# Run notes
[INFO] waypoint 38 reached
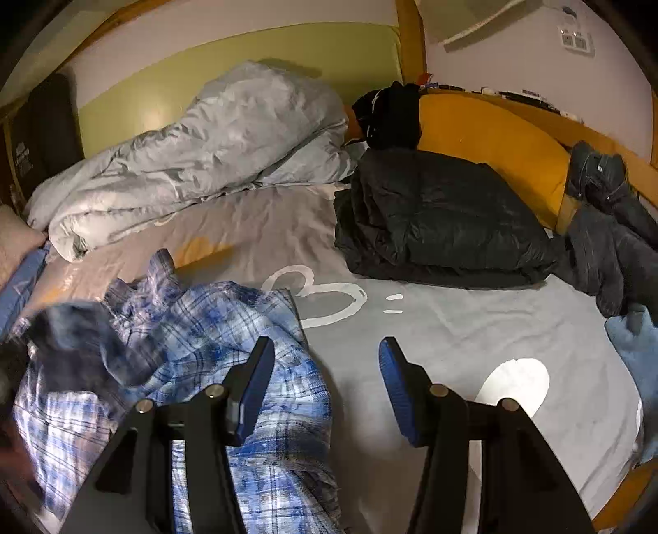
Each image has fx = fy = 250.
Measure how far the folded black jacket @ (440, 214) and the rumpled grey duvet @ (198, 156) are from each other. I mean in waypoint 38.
24.0 in.
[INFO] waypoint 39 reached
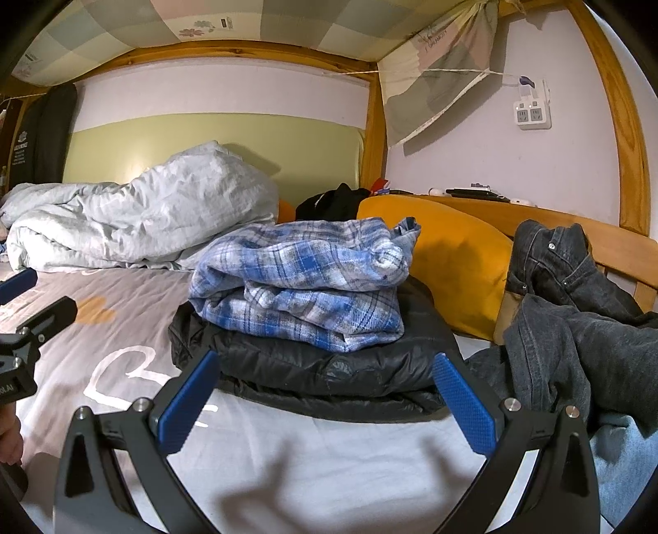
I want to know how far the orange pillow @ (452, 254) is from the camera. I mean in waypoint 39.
15.2 in.
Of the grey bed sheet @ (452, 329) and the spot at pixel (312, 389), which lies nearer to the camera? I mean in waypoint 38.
The spot at pixel (312, 389).
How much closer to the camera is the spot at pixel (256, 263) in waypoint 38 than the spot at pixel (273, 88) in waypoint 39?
17.8 in.
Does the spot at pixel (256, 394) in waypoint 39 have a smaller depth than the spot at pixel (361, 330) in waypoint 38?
Yep.
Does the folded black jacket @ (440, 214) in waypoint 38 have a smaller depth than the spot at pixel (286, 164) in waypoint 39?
Yep.
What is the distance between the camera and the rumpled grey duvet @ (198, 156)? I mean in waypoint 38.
21.7 in.
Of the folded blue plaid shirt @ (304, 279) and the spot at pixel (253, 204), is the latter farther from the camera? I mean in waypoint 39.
Yep.
